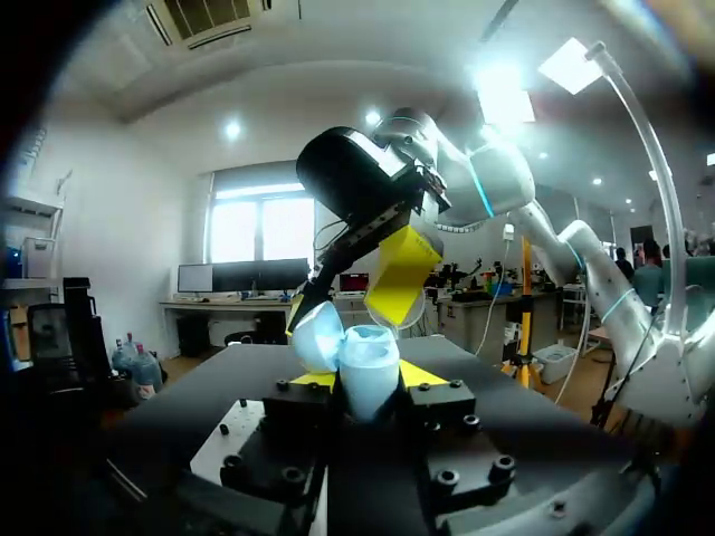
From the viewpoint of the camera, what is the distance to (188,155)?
2.052m

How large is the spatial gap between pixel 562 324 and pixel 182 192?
15.975ft

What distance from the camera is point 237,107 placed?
161.0 centimetres

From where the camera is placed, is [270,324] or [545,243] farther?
[270,324]

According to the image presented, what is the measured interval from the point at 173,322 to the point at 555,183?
592.6cm

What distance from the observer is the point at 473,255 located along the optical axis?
2.826 metres

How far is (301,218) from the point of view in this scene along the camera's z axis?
9.249ft

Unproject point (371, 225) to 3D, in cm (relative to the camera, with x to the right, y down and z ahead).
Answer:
(0.3, -3.8, 18.1)

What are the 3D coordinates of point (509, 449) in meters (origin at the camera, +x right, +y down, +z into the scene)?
(0.164, 0.204, 0.176)

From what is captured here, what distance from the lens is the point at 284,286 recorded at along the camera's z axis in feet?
7.810

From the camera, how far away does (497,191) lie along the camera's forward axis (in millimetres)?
274

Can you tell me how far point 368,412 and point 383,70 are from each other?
2304 mm

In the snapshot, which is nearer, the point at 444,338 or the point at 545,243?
the point at 545,243

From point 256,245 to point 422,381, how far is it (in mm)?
3041

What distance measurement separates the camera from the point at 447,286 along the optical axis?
73.44 inches

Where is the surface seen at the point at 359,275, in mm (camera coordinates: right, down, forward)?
(-97, 24, 2594)

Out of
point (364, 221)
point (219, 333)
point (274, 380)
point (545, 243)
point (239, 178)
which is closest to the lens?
point (364, 221)

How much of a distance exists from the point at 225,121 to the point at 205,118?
24.2cm

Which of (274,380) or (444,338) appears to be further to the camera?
(444,338)

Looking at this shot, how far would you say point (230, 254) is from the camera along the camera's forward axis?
2.691 metres

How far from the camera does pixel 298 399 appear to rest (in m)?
0.070

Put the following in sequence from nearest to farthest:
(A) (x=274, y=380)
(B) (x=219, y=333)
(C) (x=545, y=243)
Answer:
(A) (x=274, y=380) → (C) (x=545, y=243) → (B) (x=219, y=333)

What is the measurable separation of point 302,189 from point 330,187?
289.9 centimetres
